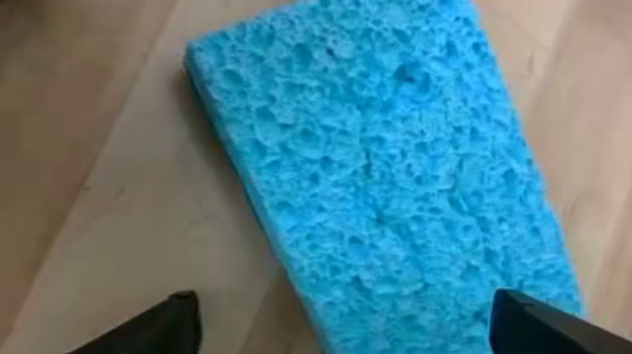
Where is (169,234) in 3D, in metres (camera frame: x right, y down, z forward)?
(-0.027, 0.011, 0.093)

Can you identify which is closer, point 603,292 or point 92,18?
point 92,18

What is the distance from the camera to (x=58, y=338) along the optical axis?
0.09m

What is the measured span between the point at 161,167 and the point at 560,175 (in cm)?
9.4

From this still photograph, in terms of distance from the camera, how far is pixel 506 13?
12.3 centimetres

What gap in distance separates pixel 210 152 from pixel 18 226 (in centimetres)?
3.5

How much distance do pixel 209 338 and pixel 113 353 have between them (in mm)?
25

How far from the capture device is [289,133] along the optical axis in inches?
3.74

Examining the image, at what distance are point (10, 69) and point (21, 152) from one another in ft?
0.04

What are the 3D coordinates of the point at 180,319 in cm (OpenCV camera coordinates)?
(-2.4, 2.6, 9.1)

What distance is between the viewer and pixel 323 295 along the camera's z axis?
0.10m

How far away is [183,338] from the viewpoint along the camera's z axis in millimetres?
92

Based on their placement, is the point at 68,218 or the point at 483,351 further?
the point at 483,351

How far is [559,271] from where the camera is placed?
0.11 meters

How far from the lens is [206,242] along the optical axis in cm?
9.6

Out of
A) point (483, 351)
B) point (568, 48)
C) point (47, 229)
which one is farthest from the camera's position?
point (568, 48)

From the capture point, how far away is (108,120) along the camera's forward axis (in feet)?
0.29
